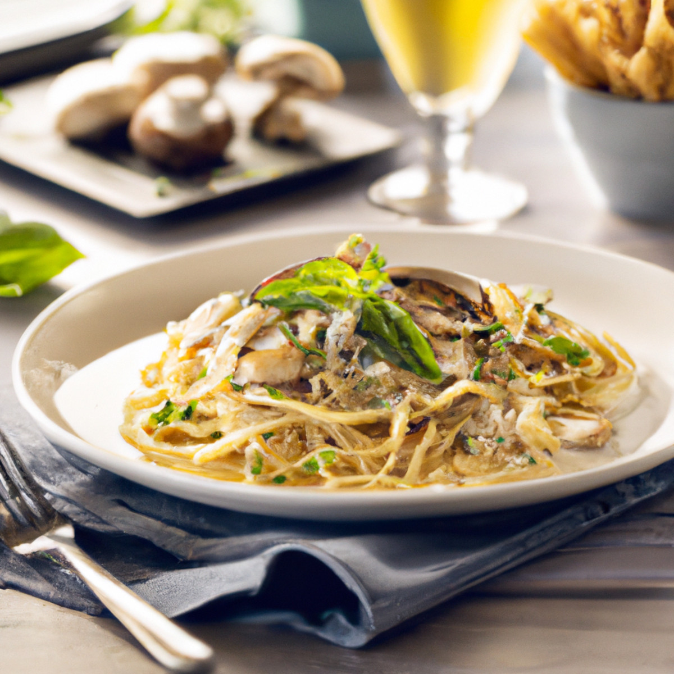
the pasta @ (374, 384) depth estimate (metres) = 0.406
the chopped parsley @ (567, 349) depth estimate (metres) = 0.433
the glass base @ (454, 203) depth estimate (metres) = 0.645
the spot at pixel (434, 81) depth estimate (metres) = 0.639
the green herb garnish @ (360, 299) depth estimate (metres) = 0.408
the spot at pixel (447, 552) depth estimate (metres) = 0.361
